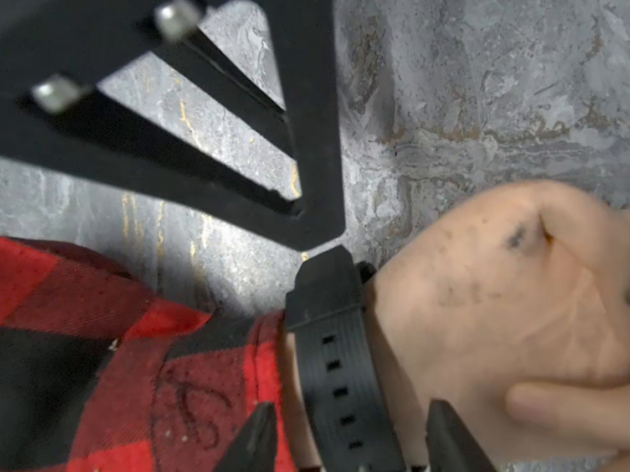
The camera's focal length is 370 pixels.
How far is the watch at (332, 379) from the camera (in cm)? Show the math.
Physical size ~ 2.3 cm
Edges: (301, 388), (374, 368)
Size in the image = sqrt((374 - 301)**2 + (388 - 368)**2) = 76 px
Depth = focal length * physical size / size in the image = 370 * 2.3 / 76 = 11.2 cm
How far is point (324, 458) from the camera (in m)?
0.113
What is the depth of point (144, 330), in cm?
15.0
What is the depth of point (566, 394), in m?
0.112
